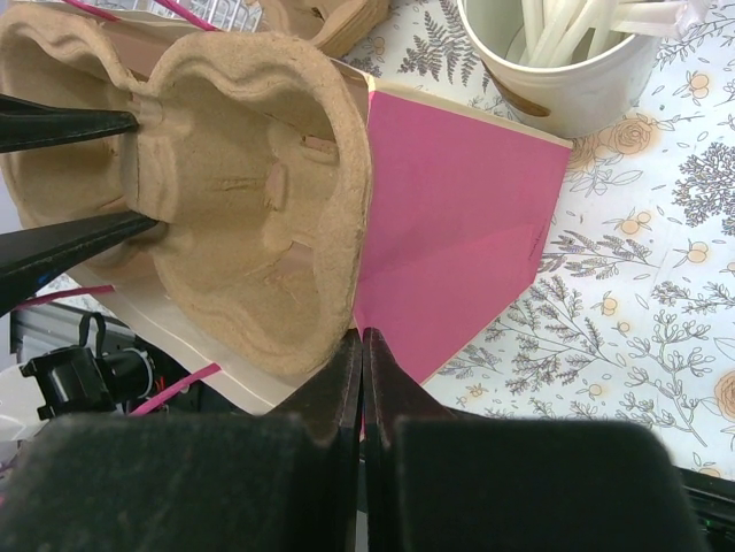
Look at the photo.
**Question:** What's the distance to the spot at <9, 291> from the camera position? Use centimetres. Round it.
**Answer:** Around 15 centimetres.

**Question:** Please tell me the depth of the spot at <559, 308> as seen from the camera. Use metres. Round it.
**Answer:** Maybe 0.36 metres.

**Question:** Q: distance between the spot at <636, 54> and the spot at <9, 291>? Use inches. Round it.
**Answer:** Looks like 11 inches.

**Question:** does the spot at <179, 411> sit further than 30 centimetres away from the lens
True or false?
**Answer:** true

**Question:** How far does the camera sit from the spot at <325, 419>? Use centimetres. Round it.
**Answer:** Its depth is about 8 centimetres.

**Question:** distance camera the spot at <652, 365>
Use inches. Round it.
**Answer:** That's 13 inches.

